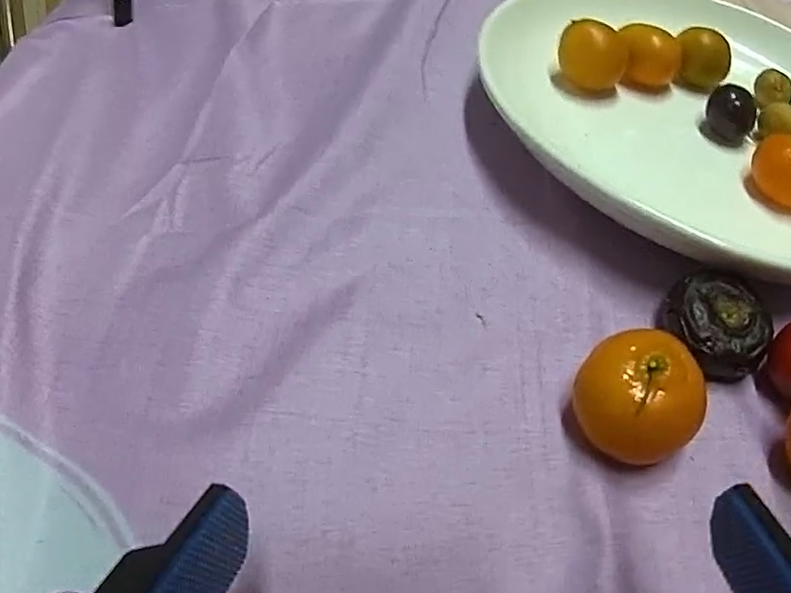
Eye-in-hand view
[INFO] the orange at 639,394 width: 0.039 metres.
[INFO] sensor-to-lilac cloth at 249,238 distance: 0.219 metres.
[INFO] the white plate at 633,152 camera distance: 0.262 metres.
